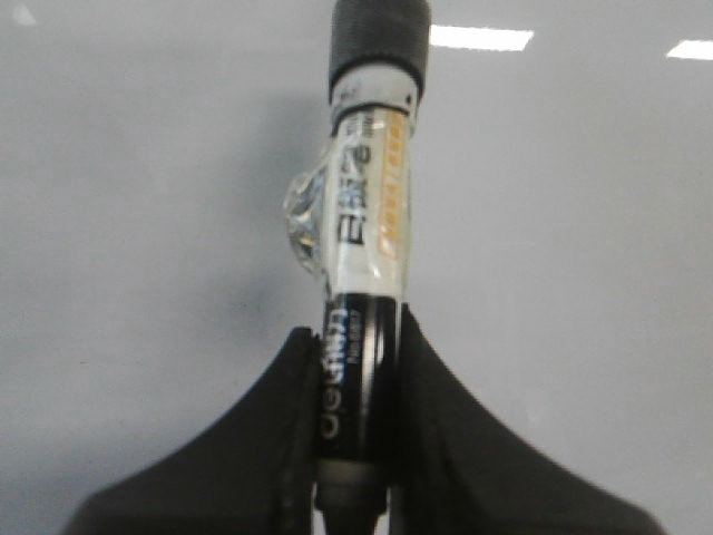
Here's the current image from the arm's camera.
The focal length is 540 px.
**Question:** Depth to point column 91, row 231, please. I need it in millimetres.
**Answer:** 179 millimetres

**Question:** Is point column 621, row 76 nearer to the camera than point column 449, row 488, or the other way round?
**Answer:** Point column 449, row 488

**Question:** So how far away from us is point column 132, row 319 in this picture (millimetres)?
**Answer:** 189 millimetres

**Question:** Please tell me the depth of point column 22, row 197 as seen from the camera. I need it in millimetres.
**Answer:** 174 millimetres

**Question:** So how far away from us is point column 334, row 337 in this picture (millimetres)?
**Answer:** 105 millimetres

**Question:** What's the range from the camera to point column 87, row 337 (millimetres)?
**Answer:** 190 millimetres

**Question:** Roughly how far is point column 22, row 197 from point column 87, row 337 in the actual scene (millimetres)?
**Answer:** 51 millimetres

